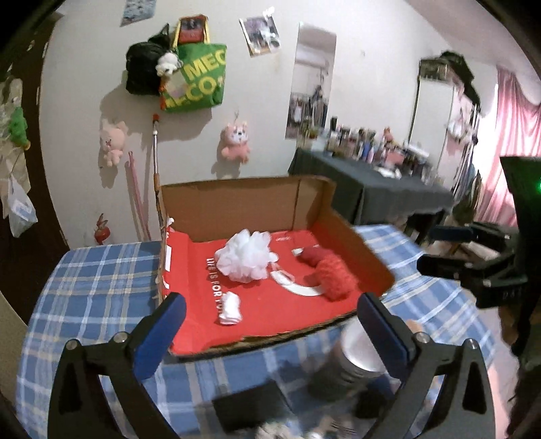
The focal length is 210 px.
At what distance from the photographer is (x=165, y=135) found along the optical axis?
100.3 centimetres

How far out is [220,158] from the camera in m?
1.21

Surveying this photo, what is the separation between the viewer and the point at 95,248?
1.214ft

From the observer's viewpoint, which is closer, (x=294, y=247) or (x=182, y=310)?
(x=182, y=310)

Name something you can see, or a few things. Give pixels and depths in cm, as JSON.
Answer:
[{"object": "white pouf", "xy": [243, 257], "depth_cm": 32.6}, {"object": "red-lined box", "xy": [236, 206], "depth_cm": 41.6}]

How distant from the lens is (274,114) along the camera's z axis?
1.15 m

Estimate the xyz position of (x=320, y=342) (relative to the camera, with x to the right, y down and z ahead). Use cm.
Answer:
(7.2, 15.6, 26.6)

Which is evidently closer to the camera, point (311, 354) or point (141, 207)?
point (311, 354)

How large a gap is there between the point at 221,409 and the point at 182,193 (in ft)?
1.14

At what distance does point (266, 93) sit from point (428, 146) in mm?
1496

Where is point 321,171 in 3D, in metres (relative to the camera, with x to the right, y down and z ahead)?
(0.283, -0.354, 1.099)

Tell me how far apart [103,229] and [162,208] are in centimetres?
121.9

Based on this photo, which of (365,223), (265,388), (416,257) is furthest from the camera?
(365,223)

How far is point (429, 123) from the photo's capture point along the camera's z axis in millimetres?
1263

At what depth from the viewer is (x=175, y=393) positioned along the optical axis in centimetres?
18.0

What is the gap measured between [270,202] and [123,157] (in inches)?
43.55

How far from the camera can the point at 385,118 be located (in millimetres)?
1376

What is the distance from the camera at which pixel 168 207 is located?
36.1 cm
